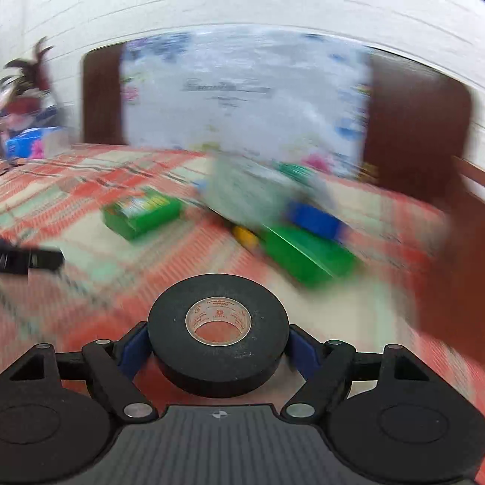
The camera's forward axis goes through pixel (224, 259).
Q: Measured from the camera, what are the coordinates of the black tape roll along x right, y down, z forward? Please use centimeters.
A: [0.4, 3.8, 9.5]
